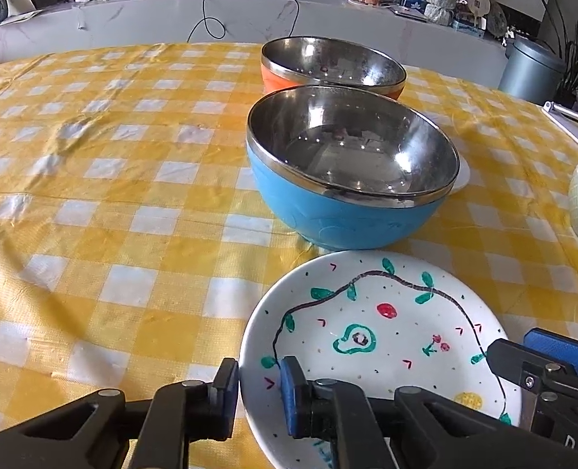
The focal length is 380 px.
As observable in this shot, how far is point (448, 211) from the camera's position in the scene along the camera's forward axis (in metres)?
0.272

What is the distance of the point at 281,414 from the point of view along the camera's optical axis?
13.9 centimetres

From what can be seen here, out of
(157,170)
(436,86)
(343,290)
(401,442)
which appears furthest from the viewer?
(436,86)

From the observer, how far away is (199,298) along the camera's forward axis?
0.196 m

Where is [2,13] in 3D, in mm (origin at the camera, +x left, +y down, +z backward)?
(1291, -1095, -1189)

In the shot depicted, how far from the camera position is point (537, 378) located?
134mm

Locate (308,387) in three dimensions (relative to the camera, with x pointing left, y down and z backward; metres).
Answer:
(-0.006, 0.045, -0.106)

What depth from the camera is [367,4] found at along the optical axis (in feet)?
4.372

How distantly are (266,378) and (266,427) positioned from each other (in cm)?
2.2

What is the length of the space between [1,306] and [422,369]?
231 millimetres

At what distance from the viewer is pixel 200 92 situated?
0.369m

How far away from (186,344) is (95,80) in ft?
1.207

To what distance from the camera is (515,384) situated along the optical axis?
152mm

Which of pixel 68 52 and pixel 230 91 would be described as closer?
pixel 230 91

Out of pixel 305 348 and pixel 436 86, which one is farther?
pixel 436 86

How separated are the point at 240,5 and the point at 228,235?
1.331 m

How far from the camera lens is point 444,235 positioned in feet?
0.826

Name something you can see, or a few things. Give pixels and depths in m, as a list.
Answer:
- blue bowl (343,173): 0.221 m
- yellow checked tablecloth (67,219): 0.227 m
